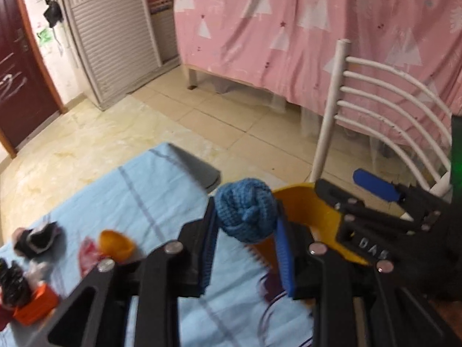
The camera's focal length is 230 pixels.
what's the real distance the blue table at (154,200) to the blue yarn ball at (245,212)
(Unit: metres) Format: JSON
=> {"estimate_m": 0.203}
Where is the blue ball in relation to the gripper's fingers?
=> The blue ball is between the tips of the gripper's two fingers.
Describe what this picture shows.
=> A black gripper holds a blue, knitted-looking ball above a blue-covered surface with several small items on it, with a white-framed chair, a pink patterned cloth and a tiled floor beyond.
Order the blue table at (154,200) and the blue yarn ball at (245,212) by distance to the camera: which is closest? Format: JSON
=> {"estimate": "blue yarn ball"}
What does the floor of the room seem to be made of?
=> Glossy tiles
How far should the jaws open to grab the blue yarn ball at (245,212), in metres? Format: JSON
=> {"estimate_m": 0.028}
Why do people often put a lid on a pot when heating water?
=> A lid keeps heat from escaping, so the water boils sooner.
